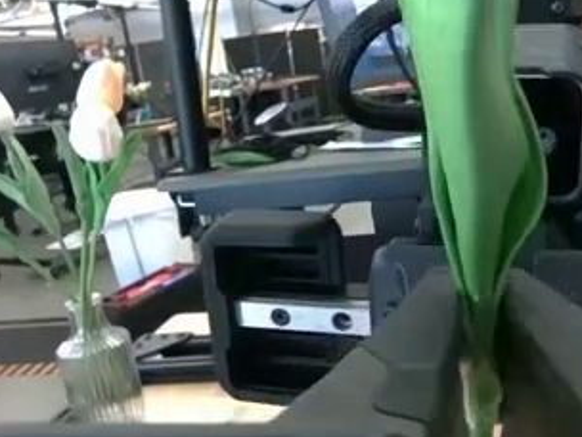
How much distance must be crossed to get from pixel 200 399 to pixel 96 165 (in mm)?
254

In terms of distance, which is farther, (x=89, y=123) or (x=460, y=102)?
(x=89, y=123)

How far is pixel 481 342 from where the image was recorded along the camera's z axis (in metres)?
0.093

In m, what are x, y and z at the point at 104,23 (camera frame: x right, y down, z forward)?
(-1.414, -1.518, 5.128)

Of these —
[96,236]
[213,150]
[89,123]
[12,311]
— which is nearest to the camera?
[89,123]

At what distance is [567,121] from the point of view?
0.163m

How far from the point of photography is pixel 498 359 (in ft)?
0.304

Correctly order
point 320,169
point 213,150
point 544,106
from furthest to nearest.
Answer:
point 213,150 > point 320,169 > point 544,106

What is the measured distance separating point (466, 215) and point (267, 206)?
90.7cm

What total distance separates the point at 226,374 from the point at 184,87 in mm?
924

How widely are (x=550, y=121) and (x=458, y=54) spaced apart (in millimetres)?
97

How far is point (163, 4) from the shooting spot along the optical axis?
1.059 meters

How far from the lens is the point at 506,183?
0.090m

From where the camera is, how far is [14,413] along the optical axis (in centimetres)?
259.4

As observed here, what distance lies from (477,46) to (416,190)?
847 mm

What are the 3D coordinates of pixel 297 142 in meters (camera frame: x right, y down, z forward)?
(0.016, -0.137, 1.133)

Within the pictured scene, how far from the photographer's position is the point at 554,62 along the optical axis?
0.158m

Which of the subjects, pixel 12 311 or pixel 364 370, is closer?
pixel 364 370

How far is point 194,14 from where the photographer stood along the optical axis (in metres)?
1.073

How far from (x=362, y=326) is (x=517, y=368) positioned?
0.106m

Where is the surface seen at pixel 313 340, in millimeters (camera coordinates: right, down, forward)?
(8, 38, 202)

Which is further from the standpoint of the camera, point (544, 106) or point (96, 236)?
point (96, 236)

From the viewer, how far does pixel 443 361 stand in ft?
0.230
